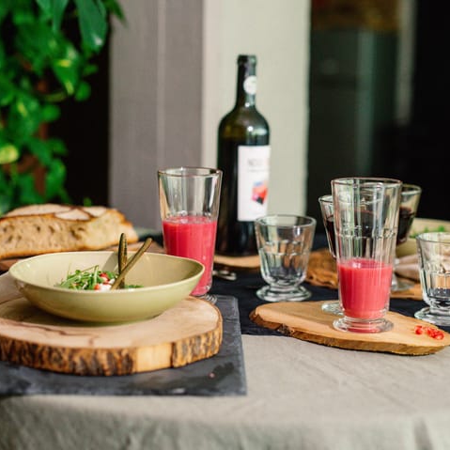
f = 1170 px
(1) how long the tall drinking glass at (x=365, y=249) in real life
Solution: 0.6ft
(2) How much is the width of the dark glass wine bottle at (x=242, y=165)?
Solution: 0.2ft
(3) Along its longest axis, how long is the dark glass wine bottle at (x=242, y=165)?
Solution: 0.9ft
